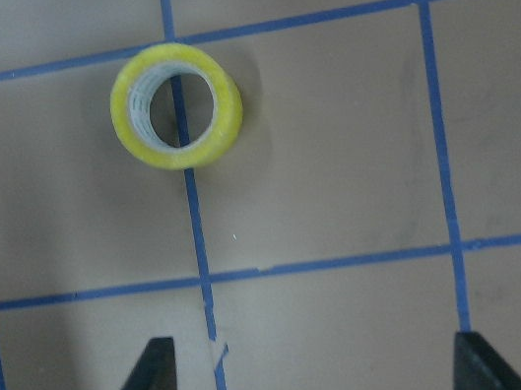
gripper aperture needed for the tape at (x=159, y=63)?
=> 11.5 centimetres
